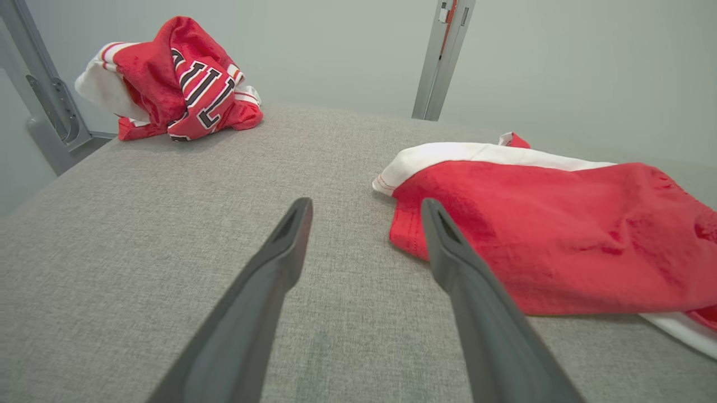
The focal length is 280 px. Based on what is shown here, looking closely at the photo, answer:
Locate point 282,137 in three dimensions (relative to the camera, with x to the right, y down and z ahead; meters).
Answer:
(-0.088, -0.062, 0.314)

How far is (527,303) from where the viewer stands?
0.550ft

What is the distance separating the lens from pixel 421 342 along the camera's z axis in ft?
0.511

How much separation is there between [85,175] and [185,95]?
122mm

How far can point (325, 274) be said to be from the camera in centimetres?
18.2

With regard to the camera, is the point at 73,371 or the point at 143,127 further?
the point at 143,127

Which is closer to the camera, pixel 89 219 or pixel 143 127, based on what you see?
pixel 89 219

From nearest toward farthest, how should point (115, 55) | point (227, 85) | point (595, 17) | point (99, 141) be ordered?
1. point (115, 55)
2. point (227, 85)
3. point (595, 17)
4. point (99, 141)

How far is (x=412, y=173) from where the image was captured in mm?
201

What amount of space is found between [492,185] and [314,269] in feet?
0.460

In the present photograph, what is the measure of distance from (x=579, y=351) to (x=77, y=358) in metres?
0.284

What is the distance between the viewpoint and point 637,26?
1.816 ft

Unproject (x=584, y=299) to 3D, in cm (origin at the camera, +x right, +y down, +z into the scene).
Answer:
(13.7, 6.6, 16.0)

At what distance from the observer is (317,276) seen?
180 millimetres

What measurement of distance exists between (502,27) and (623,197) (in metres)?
0.537

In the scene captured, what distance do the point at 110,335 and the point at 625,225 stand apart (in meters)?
0.325

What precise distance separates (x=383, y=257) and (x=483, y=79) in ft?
2.044

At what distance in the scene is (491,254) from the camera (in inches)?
6.55

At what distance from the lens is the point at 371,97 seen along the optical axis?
2.295 ft

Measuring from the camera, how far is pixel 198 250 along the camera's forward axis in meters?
0.188

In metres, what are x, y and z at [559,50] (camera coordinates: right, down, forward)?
(0.452, -0.320, 0.599)

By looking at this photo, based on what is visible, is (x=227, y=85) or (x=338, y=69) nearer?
(x=227, y=85)

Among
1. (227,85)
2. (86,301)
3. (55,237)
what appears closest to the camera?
(86,301)
